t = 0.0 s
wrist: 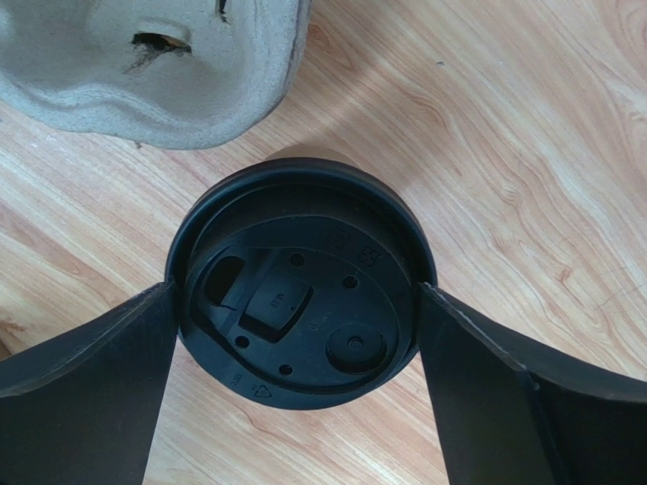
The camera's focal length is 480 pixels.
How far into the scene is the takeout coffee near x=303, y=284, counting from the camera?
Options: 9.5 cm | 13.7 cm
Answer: 13.7 cm
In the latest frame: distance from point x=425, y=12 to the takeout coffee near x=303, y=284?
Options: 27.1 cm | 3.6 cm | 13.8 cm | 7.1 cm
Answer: 13.8 cm
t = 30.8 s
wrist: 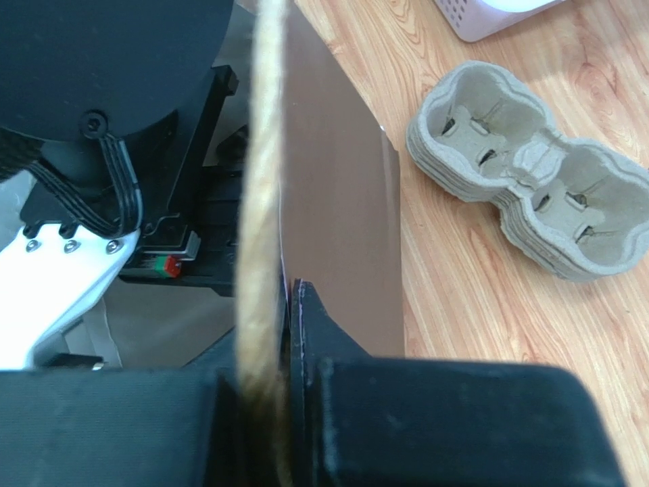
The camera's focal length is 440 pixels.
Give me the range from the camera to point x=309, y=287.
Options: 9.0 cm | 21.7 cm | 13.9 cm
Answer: 13.9 cm
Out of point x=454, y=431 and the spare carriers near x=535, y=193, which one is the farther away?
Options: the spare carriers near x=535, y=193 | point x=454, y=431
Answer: the spare carriers near x=535, y=193
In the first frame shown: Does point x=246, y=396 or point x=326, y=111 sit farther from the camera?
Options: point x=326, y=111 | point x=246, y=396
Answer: point x=326, y=111
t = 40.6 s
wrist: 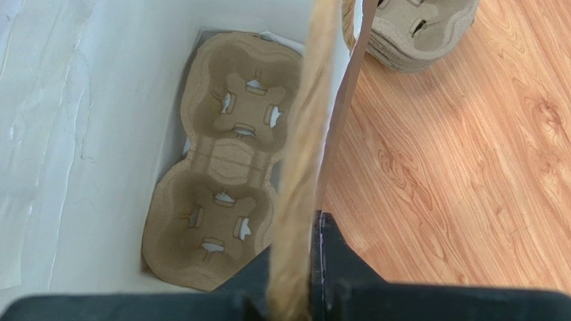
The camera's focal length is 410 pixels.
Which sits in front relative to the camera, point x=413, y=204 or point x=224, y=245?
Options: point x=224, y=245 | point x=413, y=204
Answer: point x=224, y=245
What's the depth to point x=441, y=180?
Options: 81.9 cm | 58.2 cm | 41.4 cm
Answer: 41.4 cm
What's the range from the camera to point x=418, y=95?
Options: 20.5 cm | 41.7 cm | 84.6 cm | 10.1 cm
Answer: 41.7 cm
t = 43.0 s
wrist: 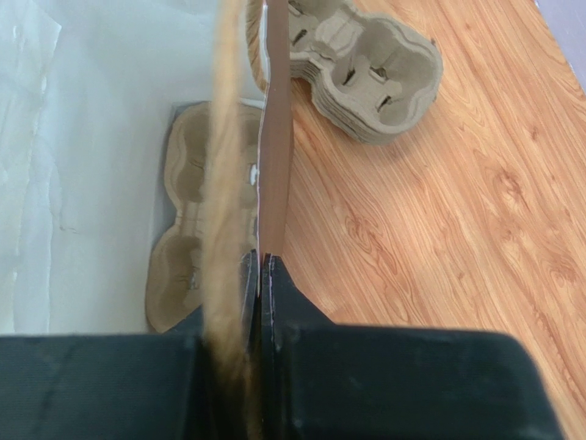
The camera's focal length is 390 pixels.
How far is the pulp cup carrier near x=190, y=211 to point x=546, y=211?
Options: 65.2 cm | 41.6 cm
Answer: 41.6 cm
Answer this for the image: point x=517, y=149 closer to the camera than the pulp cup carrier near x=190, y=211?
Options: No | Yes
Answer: No
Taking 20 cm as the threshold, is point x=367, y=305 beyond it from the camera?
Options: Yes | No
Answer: Yes
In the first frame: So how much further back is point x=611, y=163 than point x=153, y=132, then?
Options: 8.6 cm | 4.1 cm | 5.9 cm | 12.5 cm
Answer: 8.6 cm
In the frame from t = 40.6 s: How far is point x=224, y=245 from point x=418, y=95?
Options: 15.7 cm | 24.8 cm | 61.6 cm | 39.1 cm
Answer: 24.8 cm
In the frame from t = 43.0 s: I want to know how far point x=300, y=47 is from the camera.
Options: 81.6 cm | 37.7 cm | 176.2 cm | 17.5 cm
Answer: 37.7 cm
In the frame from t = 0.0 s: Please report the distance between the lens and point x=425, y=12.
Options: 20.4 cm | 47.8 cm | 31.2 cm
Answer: 20.4 cm
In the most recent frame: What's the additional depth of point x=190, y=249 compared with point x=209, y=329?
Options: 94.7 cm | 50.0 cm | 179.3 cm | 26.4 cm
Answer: 26.4 cm
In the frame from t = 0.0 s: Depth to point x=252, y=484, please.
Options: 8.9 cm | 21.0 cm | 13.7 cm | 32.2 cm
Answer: 32.2 cm
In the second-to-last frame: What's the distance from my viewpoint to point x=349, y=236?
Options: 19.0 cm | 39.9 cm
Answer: 39.9 cm
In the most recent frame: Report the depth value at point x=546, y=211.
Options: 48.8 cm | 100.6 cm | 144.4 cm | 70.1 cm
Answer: 48.8 cm
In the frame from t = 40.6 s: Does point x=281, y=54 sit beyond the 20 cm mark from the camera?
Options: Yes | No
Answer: Yes
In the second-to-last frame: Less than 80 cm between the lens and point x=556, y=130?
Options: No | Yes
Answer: Yes
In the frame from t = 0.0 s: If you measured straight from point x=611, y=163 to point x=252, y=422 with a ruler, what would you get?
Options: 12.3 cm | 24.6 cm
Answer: 24.6 cm
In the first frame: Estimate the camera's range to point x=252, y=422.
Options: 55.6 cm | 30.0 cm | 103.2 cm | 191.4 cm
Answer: 30.0 cm
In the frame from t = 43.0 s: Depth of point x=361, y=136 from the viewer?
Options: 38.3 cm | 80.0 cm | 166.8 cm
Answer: 38.3 cm
